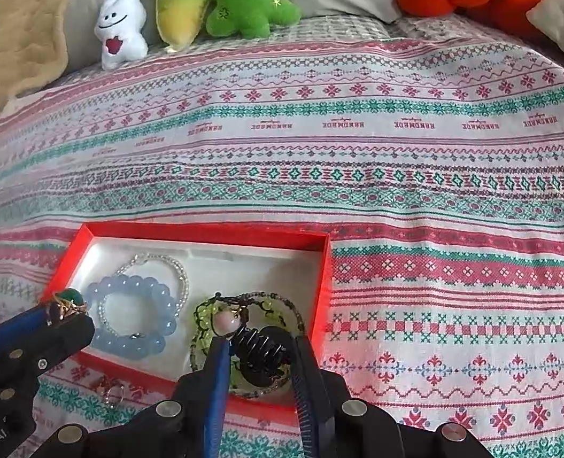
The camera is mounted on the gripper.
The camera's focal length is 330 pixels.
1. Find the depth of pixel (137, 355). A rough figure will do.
about 6in
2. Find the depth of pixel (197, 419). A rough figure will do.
about 3in
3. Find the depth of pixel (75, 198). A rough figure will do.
about 12in
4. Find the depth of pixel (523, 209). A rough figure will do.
about 9in
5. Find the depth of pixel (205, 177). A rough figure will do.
about 11in
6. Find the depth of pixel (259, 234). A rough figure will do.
about 7in
